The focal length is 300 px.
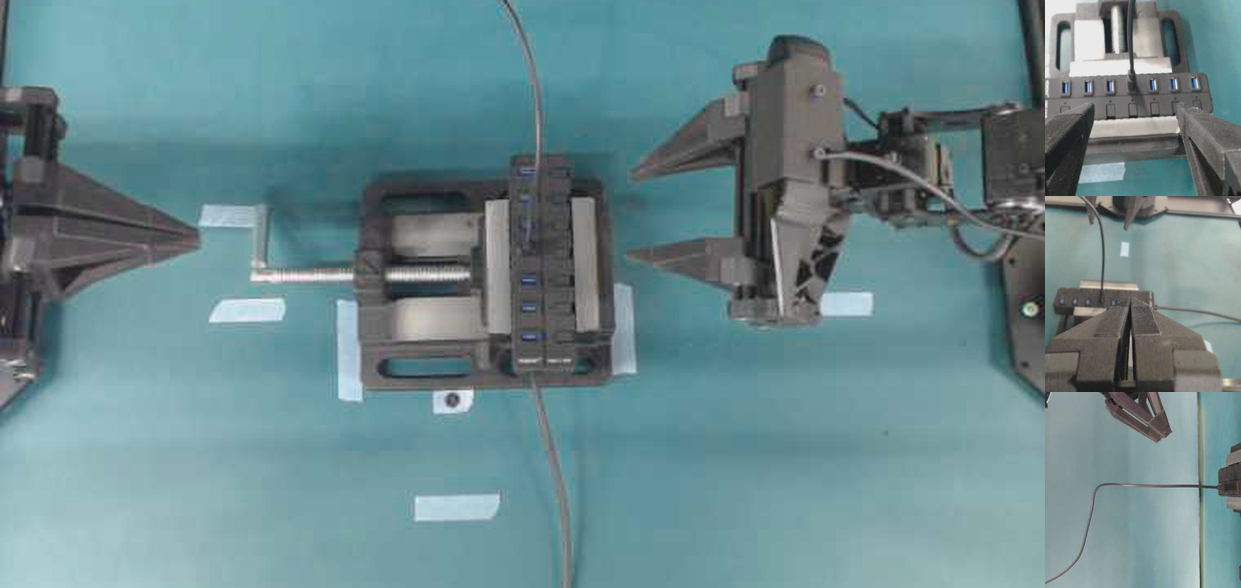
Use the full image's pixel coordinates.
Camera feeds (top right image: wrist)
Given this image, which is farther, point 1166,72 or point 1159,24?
point 1159,24

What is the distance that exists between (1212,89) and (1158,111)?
0.105 meters

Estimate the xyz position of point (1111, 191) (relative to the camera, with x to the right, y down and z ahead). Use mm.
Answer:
(-32, 96, 302)

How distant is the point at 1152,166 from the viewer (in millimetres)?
316

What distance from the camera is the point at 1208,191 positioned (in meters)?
0.120

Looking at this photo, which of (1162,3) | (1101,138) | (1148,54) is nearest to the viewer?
(1101,138)

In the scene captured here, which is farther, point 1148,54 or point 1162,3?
point 1162,3

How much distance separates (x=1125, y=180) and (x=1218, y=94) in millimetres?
149

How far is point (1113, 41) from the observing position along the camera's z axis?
0.322 meters

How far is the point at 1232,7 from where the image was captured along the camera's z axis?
16.15 inches

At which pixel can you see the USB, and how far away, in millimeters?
(1131,79), 276 millimeters

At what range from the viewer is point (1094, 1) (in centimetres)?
39.1

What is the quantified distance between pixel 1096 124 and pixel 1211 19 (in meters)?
0.226

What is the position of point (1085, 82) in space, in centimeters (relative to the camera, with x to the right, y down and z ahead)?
(-5.6, -1.5, 28.6)

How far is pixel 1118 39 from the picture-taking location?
12.59 inches

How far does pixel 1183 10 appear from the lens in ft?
1.312

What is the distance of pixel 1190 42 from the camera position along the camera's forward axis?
38.1 cm

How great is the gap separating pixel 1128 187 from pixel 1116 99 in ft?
0.312
